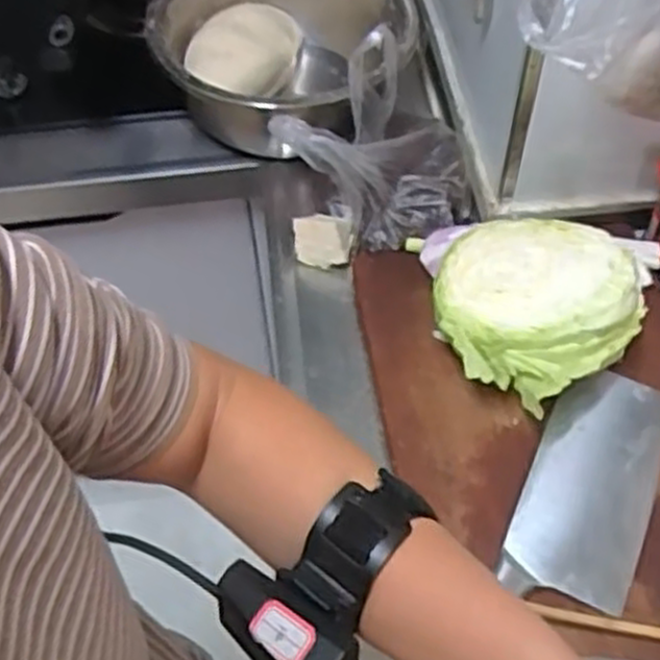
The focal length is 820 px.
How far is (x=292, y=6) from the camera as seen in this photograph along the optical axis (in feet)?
3.16

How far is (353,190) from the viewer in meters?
0.80

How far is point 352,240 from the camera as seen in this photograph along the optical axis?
0.79 metres

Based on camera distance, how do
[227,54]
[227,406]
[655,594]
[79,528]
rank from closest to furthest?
[79,528] → [227,406] → [655,594] → [227,54]

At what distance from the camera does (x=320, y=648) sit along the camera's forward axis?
349 mm

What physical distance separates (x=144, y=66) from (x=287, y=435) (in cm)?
71.7

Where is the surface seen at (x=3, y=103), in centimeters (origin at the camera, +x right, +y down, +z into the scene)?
(-38.9, -27.0, 95.9)

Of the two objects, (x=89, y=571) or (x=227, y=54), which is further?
(x=227, y=54)

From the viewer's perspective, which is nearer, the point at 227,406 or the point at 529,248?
the point at 227,406

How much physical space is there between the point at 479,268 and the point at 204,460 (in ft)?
1.08

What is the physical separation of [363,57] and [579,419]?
0.36 meters

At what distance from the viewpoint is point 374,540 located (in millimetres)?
361

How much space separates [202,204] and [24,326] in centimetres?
64.4

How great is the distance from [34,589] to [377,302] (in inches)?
19.83

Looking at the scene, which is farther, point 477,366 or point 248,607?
point 477,366

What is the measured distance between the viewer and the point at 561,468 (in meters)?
0.65

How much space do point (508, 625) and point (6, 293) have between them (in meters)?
0.23

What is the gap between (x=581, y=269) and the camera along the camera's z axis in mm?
635

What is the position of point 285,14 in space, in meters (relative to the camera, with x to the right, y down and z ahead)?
(-0.054, -0.382, 0.968)

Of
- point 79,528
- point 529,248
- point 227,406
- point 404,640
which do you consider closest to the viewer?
point 79,528

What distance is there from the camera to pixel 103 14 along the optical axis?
1.07 meters

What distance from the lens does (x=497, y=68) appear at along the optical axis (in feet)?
3.53

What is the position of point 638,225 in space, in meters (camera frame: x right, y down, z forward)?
(0.304, -0.103, 0.808)
